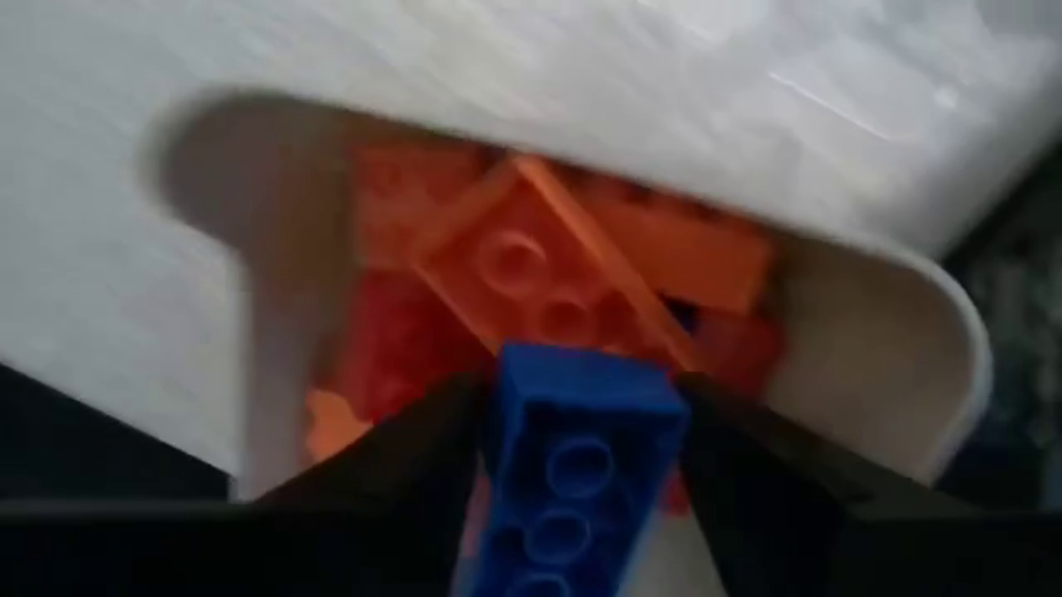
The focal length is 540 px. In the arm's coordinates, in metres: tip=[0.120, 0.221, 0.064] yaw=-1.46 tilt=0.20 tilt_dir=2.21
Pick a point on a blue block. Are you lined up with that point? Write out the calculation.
Blue block: at (573, 473)
Going straight down, the gripper lands at: (578, 387)
Error right in the image ≈ 0.001 m
Error up in the image ≈ -0.001 m
Image right, in the arm's axes = (cos(yaw), sin(yaw)) = (cos(-1.46), sin(-1.46)) = (0.111, -0.994)
Image up, in the arm's axes = (-sin(yaw), cos(yaw)) = (0.994, 0.111)
Move = error right * image right + error up * image up = 0.001 * (0.111, -0.994) + (-0.001) * (0.994, 0.111) = (-0.001, -0.001) m
Goal = tip + move = (0.120, 0.221) + (-0.001, -0.001) = (0.119, 0.220) m
Length of the move = sqrt((-0.001)^2 + (-0.001)^2) = 0.001 m
Lined up (within 0.02 m)? 0.001 < 0.02, so yes
